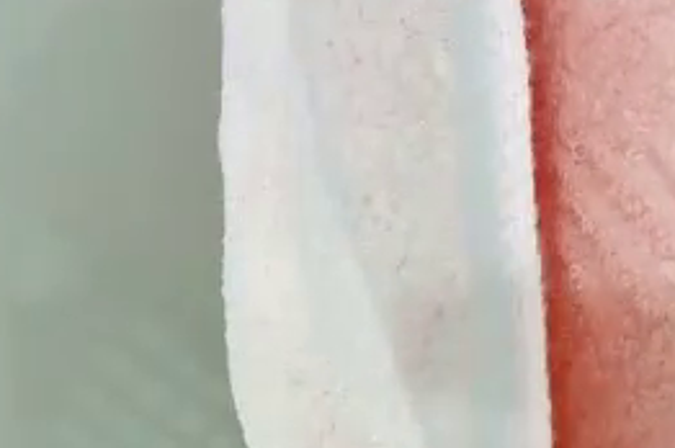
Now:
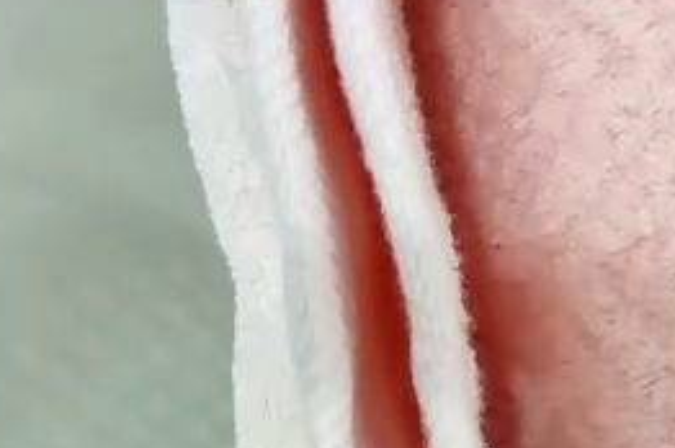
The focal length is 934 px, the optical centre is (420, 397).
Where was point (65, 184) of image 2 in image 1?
[159, 198]
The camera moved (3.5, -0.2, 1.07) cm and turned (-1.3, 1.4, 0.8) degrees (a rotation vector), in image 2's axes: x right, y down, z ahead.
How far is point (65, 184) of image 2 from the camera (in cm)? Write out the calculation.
Match in image 1: (159, 198)
Lens distortion: too large to triangulate
Depth by eye ≈ 45.9 cm
